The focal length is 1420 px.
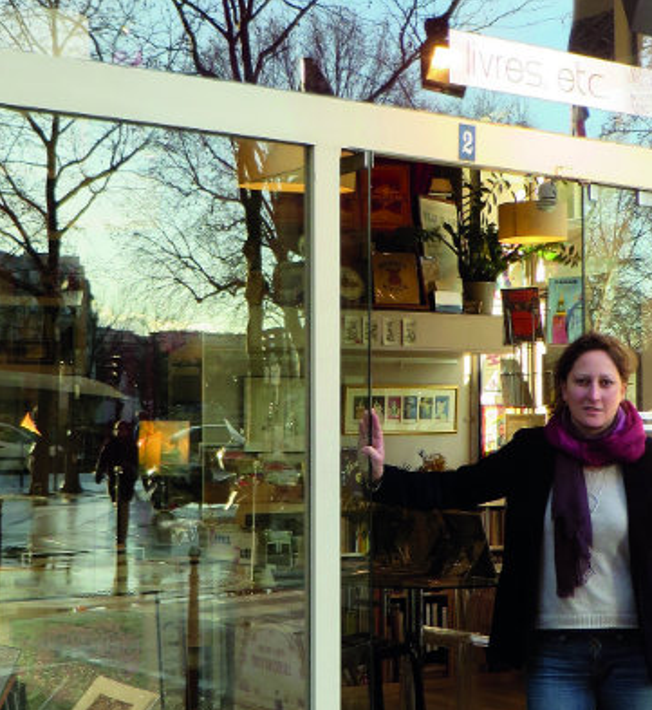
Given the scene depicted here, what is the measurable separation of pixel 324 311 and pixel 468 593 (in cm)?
531

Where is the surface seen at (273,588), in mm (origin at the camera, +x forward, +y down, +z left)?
(4105, 677, 152)

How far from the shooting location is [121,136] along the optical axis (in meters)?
3.80

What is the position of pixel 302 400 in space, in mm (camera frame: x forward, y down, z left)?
(4068, 130, 67)

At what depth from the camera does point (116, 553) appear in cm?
395

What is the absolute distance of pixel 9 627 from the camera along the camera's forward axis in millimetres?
3715

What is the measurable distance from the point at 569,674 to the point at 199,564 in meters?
1.11

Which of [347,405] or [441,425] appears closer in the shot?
[347,405]

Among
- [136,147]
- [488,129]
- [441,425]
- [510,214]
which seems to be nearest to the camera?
[136,147]

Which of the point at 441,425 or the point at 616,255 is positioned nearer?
the point at 616,255

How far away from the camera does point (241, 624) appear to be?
4.13 m

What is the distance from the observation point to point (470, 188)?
7.05 metres

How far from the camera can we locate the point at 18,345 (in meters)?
3.67

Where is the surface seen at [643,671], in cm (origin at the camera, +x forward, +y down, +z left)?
(401, 90, -90)

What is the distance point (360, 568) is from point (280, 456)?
16.5 inches

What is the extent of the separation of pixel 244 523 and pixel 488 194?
311 cm

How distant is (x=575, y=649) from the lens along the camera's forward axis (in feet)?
13.2

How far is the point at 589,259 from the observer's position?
15.9 feet

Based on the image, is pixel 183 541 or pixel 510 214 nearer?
pixel 183 541

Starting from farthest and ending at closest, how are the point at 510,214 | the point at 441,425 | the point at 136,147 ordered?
the point at 441,425 > the point at 510,214 > the point at 136,147

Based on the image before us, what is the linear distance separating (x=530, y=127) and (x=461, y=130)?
32cm

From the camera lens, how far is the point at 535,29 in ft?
15.5

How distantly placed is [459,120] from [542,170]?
15.3 inches
